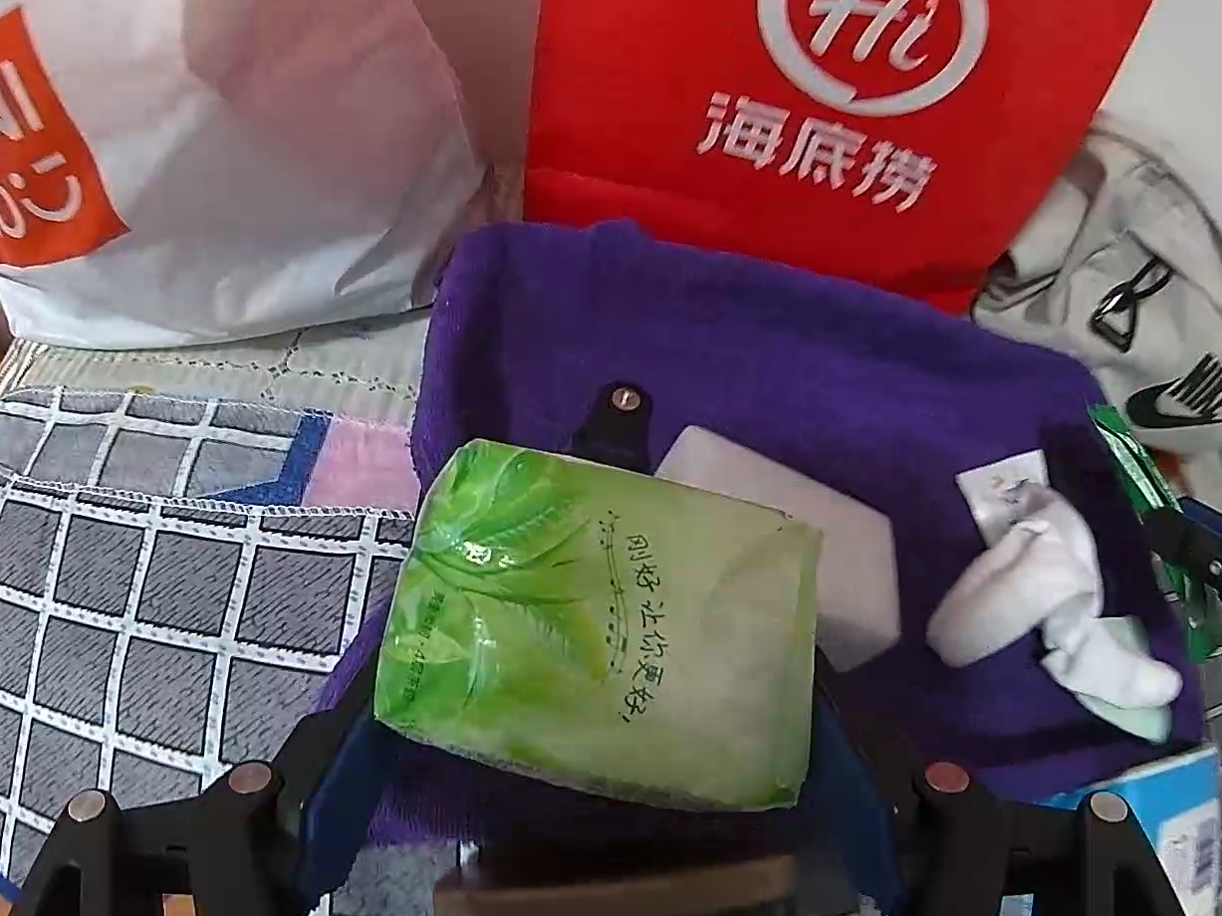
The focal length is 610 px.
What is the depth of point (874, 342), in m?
0.255
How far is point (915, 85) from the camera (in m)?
0.165
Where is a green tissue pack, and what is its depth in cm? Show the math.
Location: (593, 628)
Opposite edges: (574, 787), (651, 477)
Apparent span = √((651 - 574)² + (787 - 477)²) = 319 px
Physical span ≈ 5.4 cm
Distance from the camera = focal length × physical span / apparent span = 610 × 5.4 / 319 = 10.3 cm
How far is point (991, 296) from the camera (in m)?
0.295
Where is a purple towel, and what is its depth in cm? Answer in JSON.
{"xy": [880, 394], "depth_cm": 25.9}
